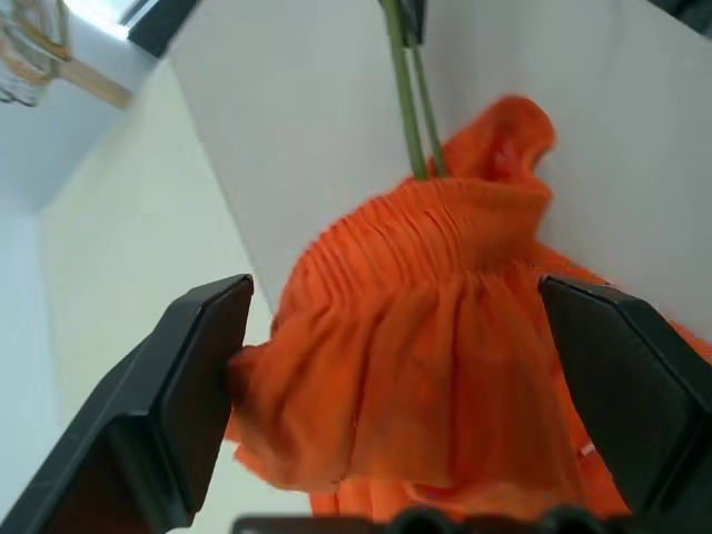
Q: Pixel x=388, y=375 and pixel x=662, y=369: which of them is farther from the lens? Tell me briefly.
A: Checking pixel x=388, y=375 against pixel x=662, y=369, the farther from the camera turns out to be pixel x=388, y=375.
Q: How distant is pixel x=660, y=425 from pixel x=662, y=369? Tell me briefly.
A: The Euclidean distance from pixel x=662, y=369 to pixel x=660, y=425 measures 9 millimetres.
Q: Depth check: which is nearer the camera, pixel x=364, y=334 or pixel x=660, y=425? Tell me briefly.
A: Out of pixel x=364, y=334 and pixel x=660, y=425, closest to the camera is pixel x=660, y=425.
